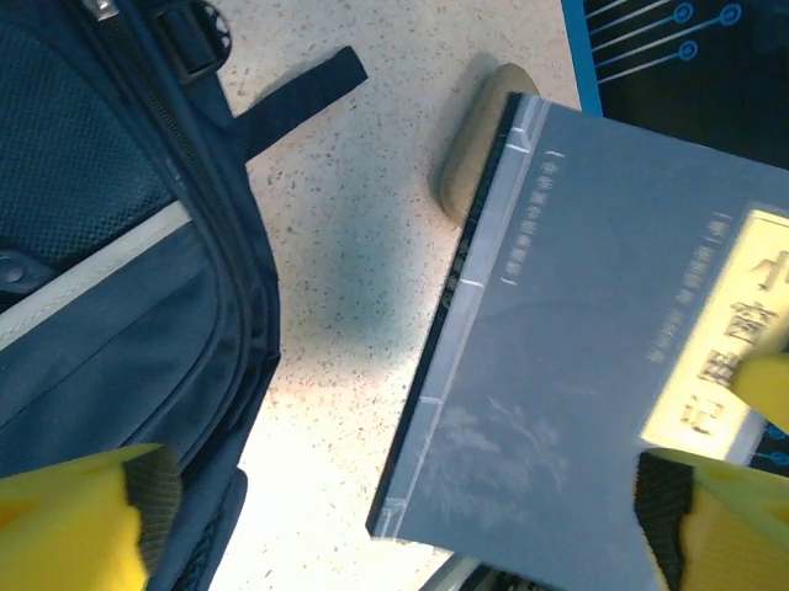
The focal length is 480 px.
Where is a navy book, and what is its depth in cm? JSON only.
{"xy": [620, 270], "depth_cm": 17.1}
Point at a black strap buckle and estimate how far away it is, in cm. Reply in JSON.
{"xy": [192, 30], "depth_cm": 22.0}
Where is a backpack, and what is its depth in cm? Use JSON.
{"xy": [141, 298], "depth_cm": 18.5}
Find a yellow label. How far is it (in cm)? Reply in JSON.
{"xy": [697, 418], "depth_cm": 17.9}
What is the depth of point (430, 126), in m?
0.379
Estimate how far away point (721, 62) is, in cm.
47.9
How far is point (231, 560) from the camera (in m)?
0.275
